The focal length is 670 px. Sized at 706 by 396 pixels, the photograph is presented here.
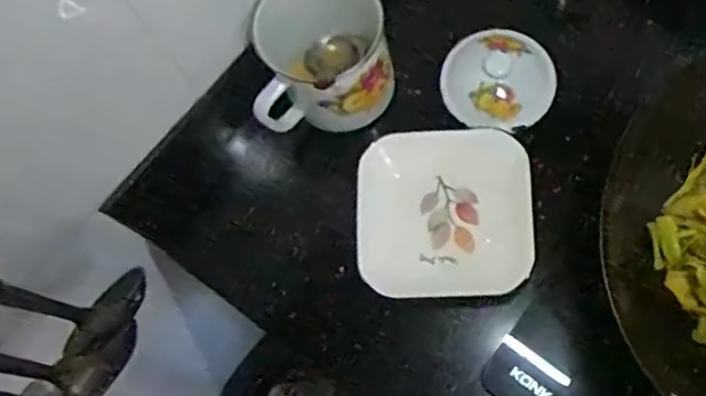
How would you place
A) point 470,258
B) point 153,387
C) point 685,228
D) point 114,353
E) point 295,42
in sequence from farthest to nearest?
point 153,387 > point 295,42 > point 470,258 > point 114,353 > point 685,228

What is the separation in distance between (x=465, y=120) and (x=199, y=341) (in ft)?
1.52

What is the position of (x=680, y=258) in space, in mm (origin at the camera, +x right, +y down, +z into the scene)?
(283, 51, 544)

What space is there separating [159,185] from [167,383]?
311 mm

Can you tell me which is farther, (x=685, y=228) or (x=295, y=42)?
(x=295, y=42)

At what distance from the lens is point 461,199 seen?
699 mm

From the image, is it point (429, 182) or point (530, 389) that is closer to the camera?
point (530, 389)

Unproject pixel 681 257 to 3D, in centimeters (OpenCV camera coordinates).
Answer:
(28.3, 5.0, 54.4)

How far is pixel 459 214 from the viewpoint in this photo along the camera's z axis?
0.70 metres

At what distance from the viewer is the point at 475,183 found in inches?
27.50

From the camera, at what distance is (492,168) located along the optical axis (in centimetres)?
69.3

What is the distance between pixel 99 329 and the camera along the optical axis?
593mm

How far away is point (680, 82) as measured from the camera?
0.64m

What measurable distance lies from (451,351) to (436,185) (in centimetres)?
17.4

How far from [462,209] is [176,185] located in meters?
0.30

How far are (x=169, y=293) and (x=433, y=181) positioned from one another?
36.7 centimetres

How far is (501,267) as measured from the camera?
2.181ft

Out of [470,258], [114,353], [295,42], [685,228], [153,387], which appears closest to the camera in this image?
[685,228]

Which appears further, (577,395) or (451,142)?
(451,142)

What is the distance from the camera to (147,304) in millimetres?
847

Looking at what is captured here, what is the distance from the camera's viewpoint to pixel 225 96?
73.7 cm

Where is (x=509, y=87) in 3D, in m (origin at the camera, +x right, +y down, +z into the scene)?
(0.166, -0.116, 0.706)

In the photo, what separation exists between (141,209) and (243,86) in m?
0.16
